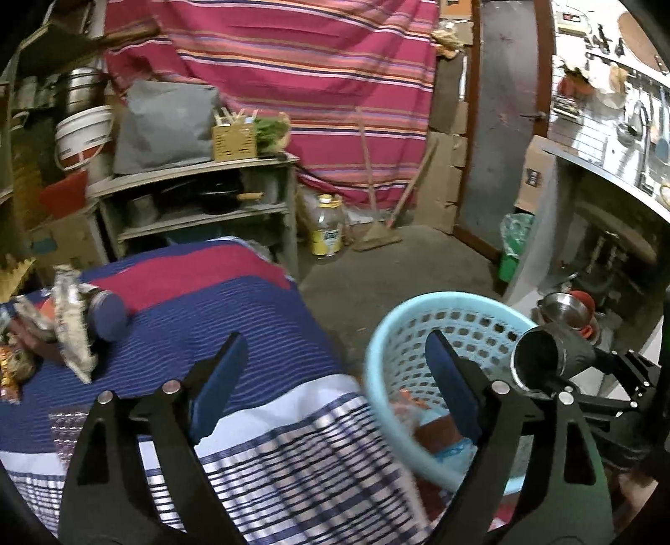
* **the striped cloth near (201,301) observed depth:** 10.7 inches
* **point (359,387)/point (244,274) farther from lens:** point (244,274)
* **point (423,125) camera distance:** 55.6 inches
* **closer one (point (303,452), point (526,138)):** point (303,452)
* **dist point (315,238) to the striped cloth near (201,301):** 39.0 inches
* **point (315,238) depth from viewpoint:** 48.9 inches
* **estimated depth of point (243,256):** 14.4 inches
